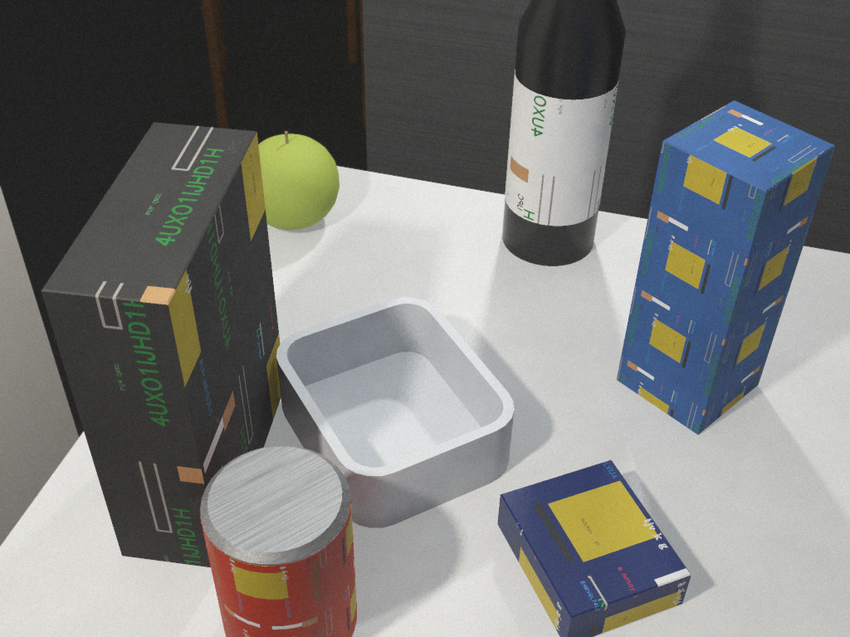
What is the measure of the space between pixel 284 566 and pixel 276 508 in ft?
0.10

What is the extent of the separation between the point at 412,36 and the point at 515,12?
119 millimetres

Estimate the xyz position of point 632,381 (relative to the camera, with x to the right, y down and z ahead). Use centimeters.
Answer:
(14.4, 4.4, 71.1)

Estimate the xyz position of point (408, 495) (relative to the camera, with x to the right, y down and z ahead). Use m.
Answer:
(-0.010, 0.107, 0.616)

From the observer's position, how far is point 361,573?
0.60 meters

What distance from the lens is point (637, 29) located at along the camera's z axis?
1.04 meters

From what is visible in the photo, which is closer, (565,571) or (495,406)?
(565,571)

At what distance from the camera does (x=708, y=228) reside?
0.60 m

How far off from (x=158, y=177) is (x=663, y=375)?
1.153 ft

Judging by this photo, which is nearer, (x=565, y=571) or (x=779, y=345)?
(x=565, y=571)

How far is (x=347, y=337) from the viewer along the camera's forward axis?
70.3 cm

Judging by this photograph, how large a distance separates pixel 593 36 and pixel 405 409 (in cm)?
28.5

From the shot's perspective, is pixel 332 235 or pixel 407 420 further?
pixel 332 235

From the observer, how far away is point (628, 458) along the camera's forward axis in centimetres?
67.0

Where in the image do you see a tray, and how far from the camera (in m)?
[396,408], 0.697 m

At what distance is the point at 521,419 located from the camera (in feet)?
2.28

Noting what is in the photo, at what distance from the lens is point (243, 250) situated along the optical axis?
57.7 centimetres

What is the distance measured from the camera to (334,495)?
50.5 centimetres
